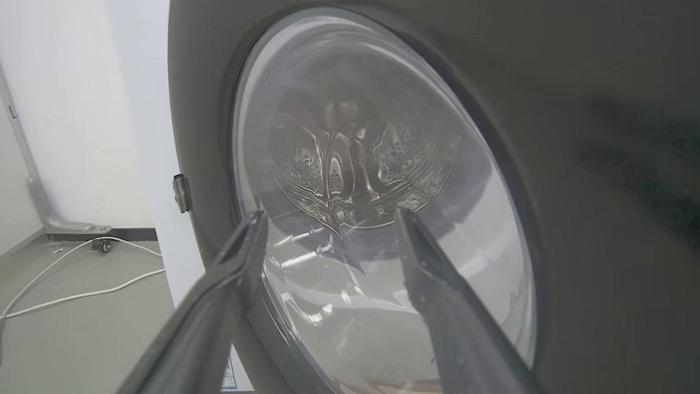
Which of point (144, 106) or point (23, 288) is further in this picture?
point (23, 288)

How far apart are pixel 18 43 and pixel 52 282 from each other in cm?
69.5

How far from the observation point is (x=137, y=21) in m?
0.34

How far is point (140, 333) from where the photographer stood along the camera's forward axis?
2.456ft

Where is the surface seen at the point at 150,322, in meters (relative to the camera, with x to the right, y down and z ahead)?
(-0.498, 0.314, 0.776)

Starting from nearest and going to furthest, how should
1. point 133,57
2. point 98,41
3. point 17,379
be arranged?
point 133,57, point 17,379, point 98,41

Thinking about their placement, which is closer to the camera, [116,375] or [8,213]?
[116,375]

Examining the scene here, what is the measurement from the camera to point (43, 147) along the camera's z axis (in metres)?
0.96

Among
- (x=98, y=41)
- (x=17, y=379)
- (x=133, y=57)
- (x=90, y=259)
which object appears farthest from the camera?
(x=90, y=259)

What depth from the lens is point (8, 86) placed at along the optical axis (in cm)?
87.5

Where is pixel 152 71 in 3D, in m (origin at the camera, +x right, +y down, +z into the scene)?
(-0.225, -0.143, 0.357)

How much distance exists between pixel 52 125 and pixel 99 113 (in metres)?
0.17

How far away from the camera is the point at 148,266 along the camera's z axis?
1.00 meters

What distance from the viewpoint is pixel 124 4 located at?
329mm

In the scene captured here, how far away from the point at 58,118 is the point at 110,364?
0.76 meters

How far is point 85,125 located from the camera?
0.94 metres

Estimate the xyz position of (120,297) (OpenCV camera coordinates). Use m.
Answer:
(-0.638, 0.281, 0.859)

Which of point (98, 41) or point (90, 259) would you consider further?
point (90, 259)

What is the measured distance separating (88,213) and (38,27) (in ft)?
1.91

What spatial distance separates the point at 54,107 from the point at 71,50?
0.619 feet

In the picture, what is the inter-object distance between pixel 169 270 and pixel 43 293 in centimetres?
74.3

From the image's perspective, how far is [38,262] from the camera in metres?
0.98

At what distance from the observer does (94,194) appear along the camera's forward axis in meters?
1.04
